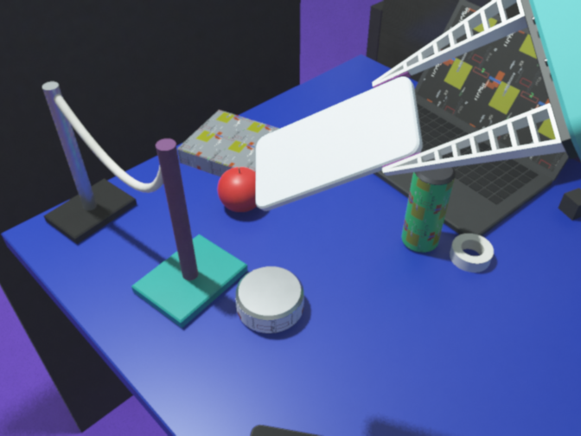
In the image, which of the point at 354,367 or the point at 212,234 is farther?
the point at 212,234

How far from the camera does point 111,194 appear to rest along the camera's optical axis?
88.5cm

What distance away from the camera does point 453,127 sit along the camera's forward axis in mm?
1013

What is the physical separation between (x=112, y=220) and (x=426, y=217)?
44.8 cm

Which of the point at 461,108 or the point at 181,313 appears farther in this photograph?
the point at 461,108

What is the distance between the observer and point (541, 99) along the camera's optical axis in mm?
922

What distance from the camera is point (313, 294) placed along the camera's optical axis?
765mm

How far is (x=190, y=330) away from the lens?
2.386 ft

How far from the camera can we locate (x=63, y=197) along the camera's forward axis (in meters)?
1.134

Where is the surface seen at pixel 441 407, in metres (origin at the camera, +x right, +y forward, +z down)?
(0.169, 0.649, 0.212)

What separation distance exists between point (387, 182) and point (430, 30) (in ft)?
1.345

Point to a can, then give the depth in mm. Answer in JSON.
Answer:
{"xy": [270, 299], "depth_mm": 716}

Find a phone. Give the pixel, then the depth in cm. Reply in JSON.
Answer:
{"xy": [338, 144], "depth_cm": 43.5}

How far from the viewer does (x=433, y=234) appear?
0.789 m

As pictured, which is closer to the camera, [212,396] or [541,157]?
[212,396]

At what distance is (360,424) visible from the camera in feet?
2.086

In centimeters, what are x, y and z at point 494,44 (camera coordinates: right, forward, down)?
(34.5, 97.4, -29.4)

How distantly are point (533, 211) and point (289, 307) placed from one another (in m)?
0.426

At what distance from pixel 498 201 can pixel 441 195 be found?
0.606ft
